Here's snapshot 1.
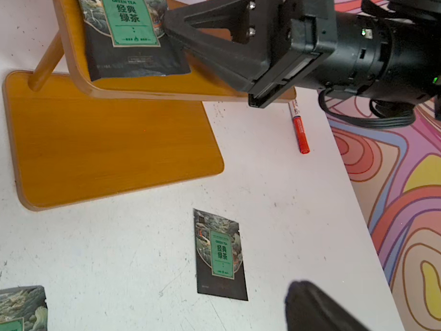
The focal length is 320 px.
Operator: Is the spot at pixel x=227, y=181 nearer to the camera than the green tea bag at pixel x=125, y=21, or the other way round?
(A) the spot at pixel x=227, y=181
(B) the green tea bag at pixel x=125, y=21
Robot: (B) the green tea bag at pixel x=125, y=21
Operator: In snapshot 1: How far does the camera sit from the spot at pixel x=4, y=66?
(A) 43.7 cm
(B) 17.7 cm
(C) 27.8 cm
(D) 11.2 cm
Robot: (C) 27.8 cm
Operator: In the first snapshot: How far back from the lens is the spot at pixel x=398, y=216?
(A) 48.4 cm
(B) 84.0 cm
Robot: (B) 84.0 cm
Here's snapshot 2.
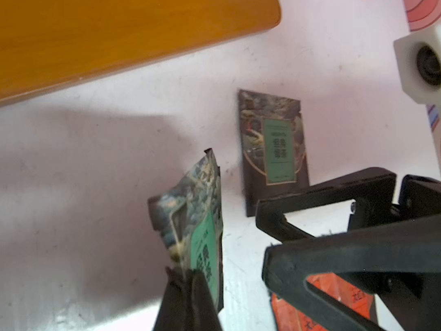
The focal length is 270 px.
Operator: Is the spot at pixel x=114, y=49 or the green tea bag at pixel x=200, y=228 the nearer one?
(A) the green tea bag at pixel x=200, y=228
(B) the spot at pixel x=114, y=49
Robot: (A) the green tea bag at pixel x=200, y=228
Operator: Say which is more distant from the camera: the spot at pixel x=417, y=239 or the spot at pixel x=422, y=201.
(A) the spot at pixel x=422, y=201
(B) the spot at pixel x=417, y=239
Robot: (A) the spot at pixel x=422, y=201
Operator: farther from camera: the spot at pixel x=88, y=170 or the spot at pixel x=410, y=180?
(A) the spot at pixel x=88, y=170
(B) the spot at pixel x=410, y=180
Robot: (B) the spot at pixel x=410, y=180
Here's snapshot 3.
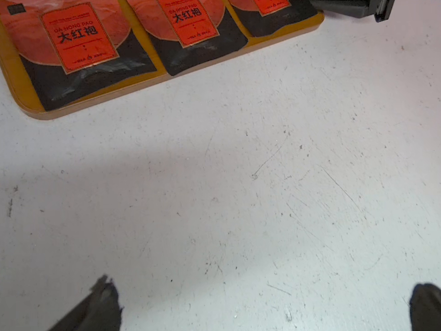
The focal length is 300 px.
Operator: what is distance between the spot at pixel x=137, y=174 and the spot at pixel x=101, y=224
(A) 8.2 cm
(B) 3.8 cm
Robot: (B) 3.8 cm
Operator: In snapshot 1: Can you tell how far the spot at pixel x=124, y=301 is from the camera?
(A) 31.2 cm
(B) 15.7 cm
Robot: (A) 31.2 cm
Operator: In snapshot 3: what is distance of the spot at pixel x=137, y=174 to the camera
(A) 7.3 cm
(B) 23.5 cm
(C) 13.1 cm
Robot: (B) 23.5 cm
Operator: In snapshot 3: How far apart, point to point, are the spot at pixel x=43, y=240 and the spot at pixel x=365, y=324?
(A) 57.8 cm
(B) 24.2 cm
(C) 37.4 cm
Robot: (B) 24.2 cm
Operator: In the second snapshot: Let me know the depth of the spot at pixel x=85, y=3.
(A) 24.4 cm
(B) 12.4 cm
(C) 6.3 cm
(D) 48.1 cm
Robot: (B) 12.4 cm
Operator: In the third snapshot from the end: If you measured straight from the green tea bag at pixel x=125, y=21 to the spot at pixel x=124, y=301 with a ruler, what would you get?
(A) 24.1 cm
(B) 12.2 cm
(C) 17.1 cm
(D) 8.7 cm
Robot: (A) 24.1 cm
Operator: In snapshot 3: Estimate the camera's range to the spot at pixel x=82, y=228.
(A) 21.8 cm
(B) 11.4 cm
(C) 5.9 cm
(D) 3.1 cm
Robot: (A) 21.8 cm
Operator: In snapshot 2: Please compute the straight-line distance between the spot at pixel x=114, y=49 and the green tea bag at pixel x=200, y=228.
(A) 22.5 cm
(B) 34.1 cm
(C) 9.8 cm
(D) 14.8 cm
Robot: (C) 9.8 cm
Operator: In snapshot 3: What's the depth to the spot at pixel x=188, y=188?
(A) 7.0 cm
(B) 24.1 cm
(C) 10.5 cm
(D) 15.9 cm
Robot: (B) 24.1 cm
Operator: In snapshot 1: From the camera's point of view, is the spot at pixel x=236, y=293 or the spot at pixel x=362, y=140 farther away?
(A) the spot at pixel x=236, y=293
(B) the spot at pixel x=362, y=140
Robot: (B) the spot at pixel x=362, y=140
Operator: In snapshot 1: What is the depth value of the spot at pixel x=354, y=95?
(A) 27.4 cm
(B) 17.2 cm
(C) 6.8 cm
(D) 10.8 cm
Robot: (A) 27.4 cm
